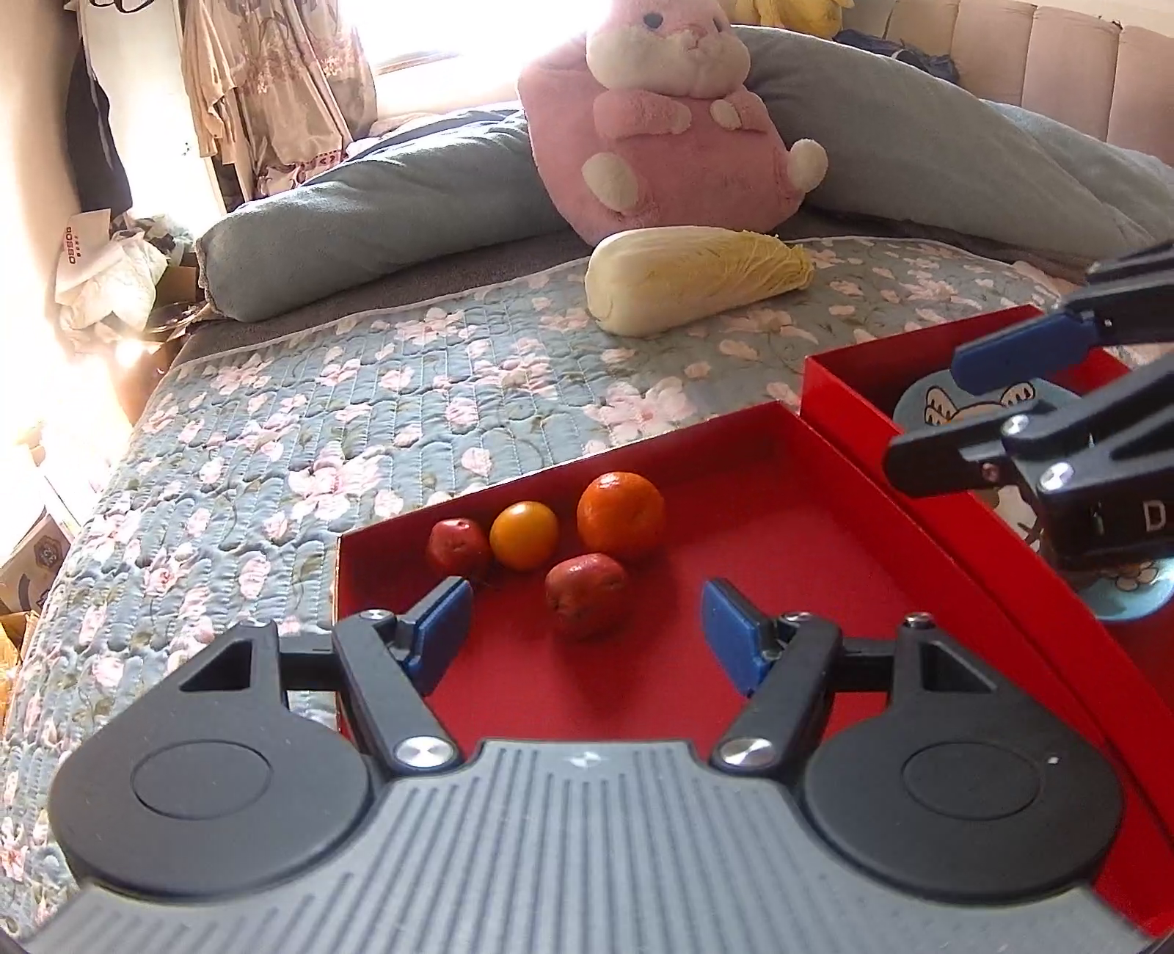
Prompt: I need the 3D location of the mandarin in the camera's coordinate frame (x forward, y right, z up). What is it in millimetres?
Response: (236, 14, -19)

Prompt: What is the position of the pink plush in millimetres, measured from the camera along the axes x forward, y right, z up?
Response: (469, 81, 346)

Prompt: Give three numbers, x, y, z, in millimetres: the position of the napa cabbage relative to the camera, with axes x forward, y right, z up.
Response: (396, 83, 142)

